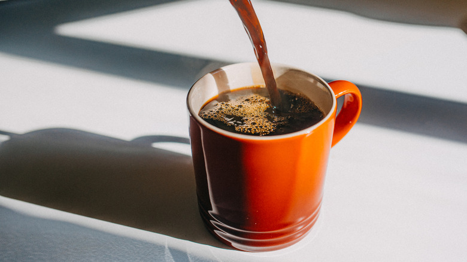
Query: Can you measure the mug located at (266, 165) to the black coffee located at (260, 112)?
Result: I'd say 6.6 cm.
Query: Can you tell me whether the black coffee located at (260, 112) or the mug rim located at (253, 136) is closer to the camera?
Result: The mug rim is in front.
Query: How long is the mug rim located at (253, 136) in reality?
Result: That's around 8.2 cm.
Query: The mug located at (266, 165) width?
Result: Maybe 8.5 cm.
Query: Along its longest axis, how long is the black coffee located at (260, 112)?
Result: About 7.9 cm.
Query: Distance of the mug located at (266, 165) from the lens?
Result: 34.3 cm, roughly.
